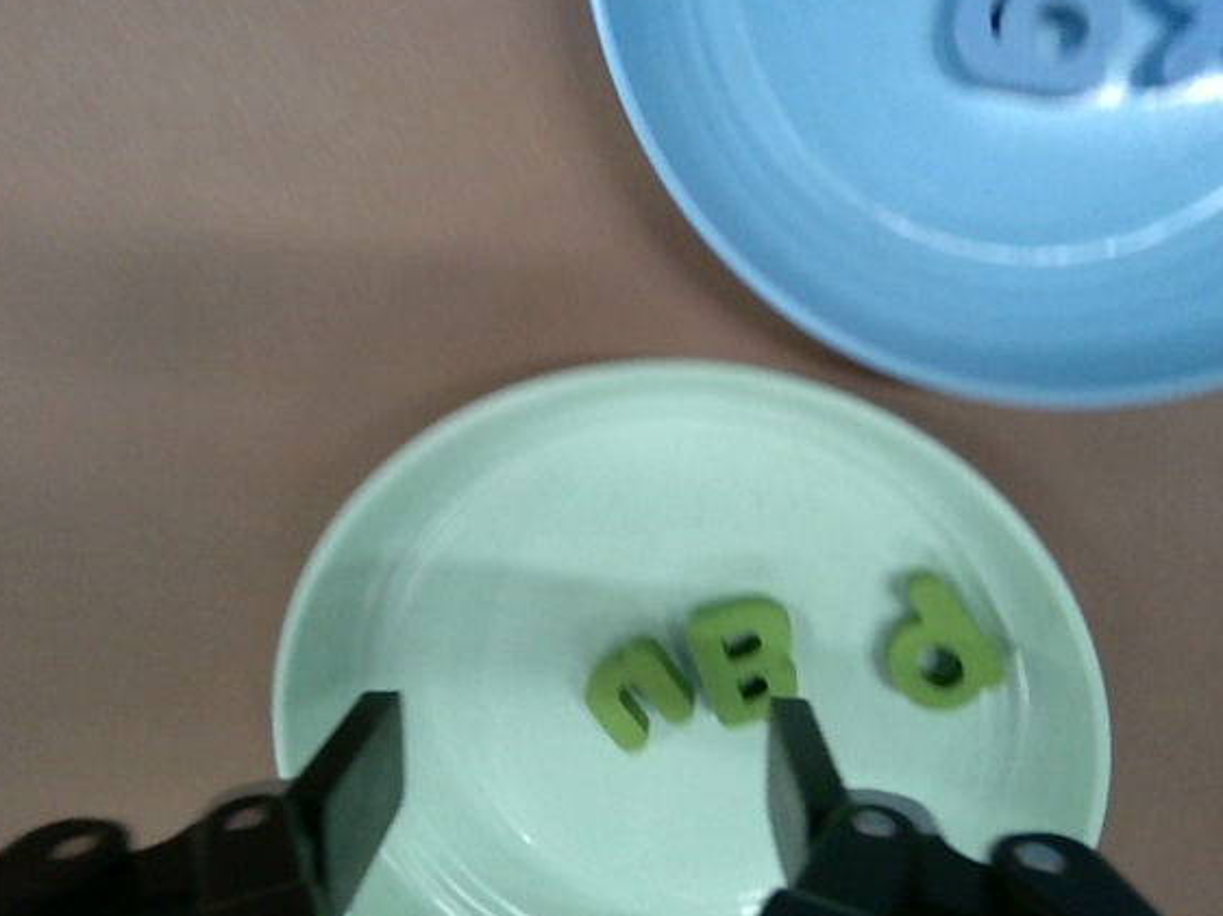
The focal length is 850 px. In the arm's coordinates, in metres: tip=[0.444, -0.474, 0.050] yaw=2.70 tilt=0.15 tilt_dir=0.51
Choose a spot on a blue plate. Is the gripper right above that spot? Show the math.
Blue plate: pixel (804, 190)
Going straight down, the gripper lands at: (616, 634)
Offset right in the image ≈ 0.045 m
Offset up in the image ≈ 0.109 m
Image right, in the arm's axes = (cos(yaw), sin(yaw)) = (cos(2.70), sin(2.70)) = (-0.904, 0.427)
Image up, in the arm's axes = (-sin(yaw), cos(yaw)) = (-0.427, -0.904)
Move = offset right × image right + offset up × image up = 0.045 × (-0.904, 0.427) + 0.109 × (-0.427, -0.904) = (-0.087, -0.079) m
New position = tip + move = (0.444, -0.474) + (-0.087, -0.079) = (0.357, -0.553) m
Distance to move = √((-0.087)² + (-0.079)²) = 0.118 m
Lined up (within 0.02 m)? 0.118 ≥ 0.02, so no
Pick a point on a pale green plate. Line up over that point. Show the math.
Pale green plate: pixel (588, 492)
Going straight down, the gripper lands at: (616, 634)
Offset right in the image ≈ -0.005 m
Offset up in the image ≈ 0.039 m
Image right, in the arm's axes = (cos(yaw), sin(yaw)) = (cos(2.70), sin(2.70)) = (-0.904, 0.427)
Image up, in the arm's axes = (-sin(yaw), cos(yaw)) = (-0.427, -0.904)
Move = offset right × image right + offset up × image up = -0.005 × (-0.904, 0.427) + 0.039 × (-0.427, -0.904) = (-0.012, -0.037) m
New position = tip + move = (0.444, -0.474) + (-0.012, -0.037) = (0.432, -0.511) m
Distance to move = √((-0.012)² + (-0.037)²) = 0.039 m
Lined up before moving (within 0.02 m)? 0.039 ≥ 0.02, so no
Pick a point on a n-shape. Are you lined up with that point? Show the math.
N-shape: pixel (643, 695)
Going straight down, the gripper lands at: (616, 634)
Offset right in the image ≈ 0.008 m
Offset up in the image ≈ -0.016 m
Image right, in the arm's axes = (cos(yaw), sin(yaw)) = (cos(2.70), sin(2.70)) = (-0.904, 0.427)
Image up, in the arm's axes = (-sin(yaw), cos(yaw)) = (-0.427, -0.904)
Move = offset right × image right + offset up × image up = 0.008 × (-0.904, 0.427) + (-0.016) × (-0.427, -0.904) = (0.000, 0.018) m
New position = tip + move = (0.444, -0.474) + (0.000, 0.018) = (0.444, -0.456) m
Distance to move = √(0.000² + 0.018²) = 0.018 m
Lined up (within 0.02 m)? 0.018 < 0.02, so yes
